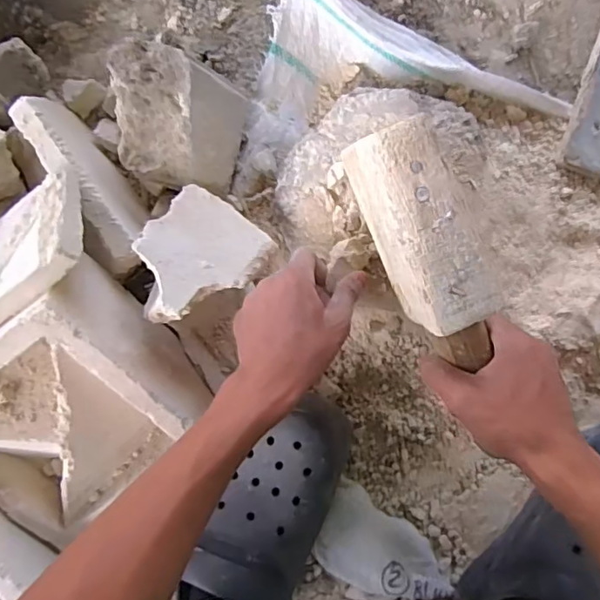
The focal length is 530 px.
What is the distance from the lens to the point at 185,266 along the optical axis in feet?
1.400

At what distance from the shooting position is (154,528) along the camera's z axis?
313mm

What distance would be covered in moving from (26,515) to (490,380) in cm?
43.3

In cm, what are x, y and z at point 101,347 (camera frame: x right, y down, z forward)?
(-15.4, 3.7, 41.7)

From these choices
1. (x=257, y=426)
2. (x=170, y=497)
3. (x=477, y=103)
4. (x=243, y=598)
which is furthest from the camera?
(x=477, y=103)

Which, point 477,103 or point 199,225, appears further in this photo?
point 477,103

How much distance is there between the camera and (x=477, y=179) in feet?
1.504

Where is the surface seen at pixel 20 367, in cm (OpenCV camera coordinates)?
(-23.7, 5.6, 45.8)

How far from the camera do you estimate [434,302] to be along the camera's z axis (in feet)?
1.104

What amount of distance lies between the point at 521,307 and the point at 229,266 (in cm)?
26.0

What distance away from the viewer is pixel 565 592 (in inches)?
16.84

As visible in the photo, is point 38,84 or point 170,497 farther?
point 38,84

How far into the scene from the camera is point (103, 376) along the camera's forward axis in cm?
43.0

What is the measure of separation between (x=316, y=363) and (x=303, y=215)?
0.483 feet

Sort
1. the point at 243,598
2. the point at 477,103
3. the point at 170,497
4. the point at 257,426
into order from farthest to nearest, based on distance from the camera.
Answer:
the point at 477,103 > the point at 243,598 > the point at 257,426 > the point at 170,497

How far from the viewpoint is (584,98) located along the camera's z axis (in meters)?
0.471

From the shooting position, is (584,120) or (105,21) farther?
(105,21)

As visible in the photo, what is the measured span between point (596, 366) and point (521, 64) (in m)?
0.292

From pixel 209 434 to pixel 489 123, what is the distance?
0.376 meters

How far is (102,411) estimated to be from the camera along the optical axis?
480 millimetres

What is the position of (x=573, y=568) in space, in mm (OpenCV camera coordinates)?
(223, 218, 433)

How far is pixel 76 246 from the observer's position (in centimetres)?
40.6

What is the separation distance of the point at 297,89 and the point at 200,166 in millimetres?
128
